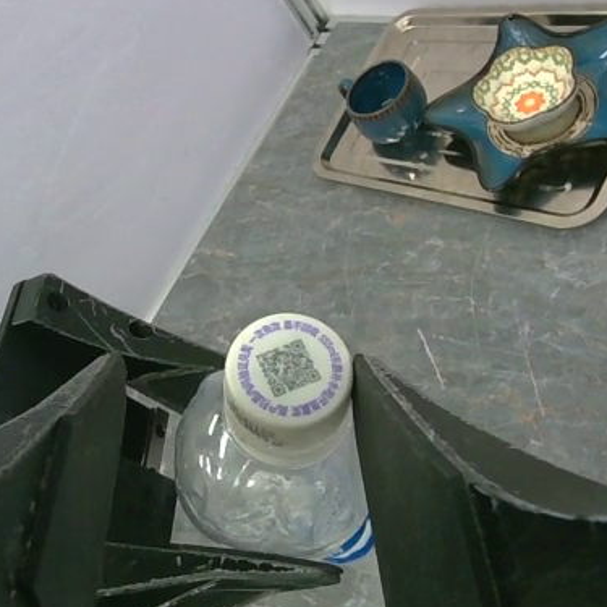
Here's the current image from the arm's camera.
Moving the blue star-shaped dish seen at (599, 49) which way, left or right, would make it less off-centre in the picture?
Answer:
left
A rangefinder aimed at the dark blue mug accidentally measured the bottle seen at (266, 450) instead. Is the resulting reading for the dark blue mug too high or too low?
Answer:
too low
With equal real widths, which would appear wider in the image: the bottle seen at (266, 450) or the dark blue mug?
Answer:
the bottle
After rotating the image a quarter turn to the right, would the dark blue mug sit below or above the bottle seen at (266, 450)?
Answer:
below
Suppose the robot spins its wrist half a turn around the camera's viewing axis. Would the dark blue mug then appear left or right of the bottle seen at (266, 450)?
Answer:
left
